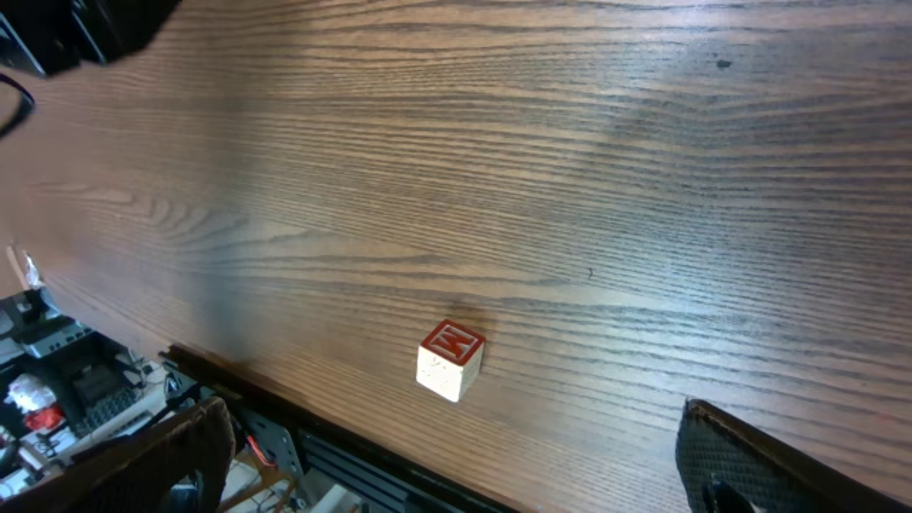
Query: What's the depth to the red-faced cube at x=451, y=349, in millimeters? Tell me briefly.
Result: In camera coordinates, the red-faced cube at x=451, y=349 has a depth of 270 millimeters.
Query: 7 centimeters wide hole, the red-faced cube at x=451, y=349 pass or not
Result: yes
